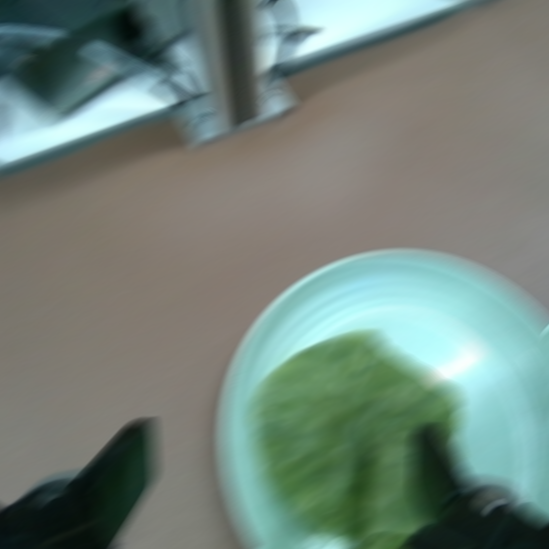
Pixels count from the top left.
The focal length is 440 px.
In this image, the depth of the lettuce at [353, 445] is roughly 237 mm.
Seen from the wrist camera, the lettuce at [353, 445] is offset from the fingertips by 33 mm right.
